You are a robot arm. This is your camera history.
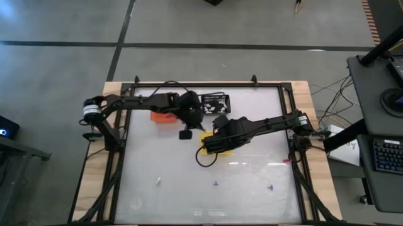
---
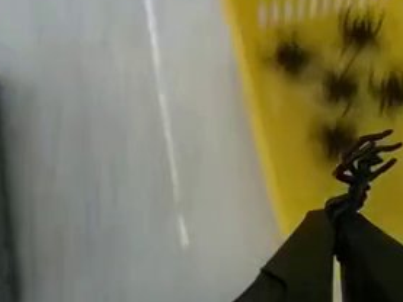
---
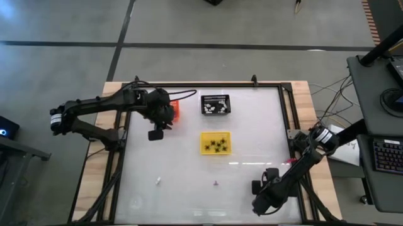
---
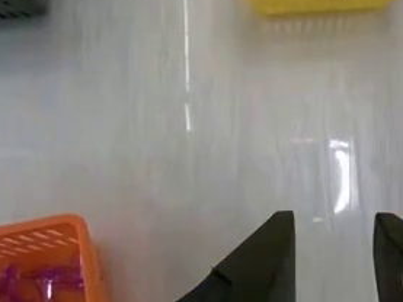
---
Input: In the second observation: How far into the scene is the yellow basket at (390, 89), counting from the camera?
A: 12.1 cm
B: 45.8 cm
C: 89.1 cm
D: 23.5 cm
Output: D
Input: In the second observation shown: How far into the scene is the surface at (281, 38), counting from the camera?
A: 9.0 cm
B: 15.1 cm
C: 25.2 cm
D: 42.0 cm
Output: C
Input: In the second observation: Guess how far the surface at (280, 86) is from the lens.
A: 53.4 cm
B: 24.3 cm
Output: B
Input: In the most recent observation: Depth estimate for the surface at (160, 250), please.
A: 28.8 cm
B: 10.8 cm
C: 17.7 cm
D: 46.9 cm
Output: A
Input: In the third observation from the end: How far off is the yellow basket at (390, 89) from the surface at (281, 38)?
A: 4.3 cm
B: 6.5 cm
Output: B
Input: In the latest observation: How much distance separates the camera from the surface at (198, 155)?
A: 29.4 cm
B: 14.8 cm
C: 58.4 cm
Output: A
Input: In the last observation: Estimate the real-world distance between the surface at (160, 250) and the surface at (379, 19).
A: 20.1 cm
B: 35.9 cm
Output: A
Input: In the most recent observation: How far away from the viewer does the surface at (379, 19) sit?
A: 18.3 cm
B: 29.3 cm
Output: B
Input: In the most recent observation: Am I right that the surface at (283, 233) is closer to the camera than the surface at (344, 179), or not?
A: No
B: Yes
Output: B
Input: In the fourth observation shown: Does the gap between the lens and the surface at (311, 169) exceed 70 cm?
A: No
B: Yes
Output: A
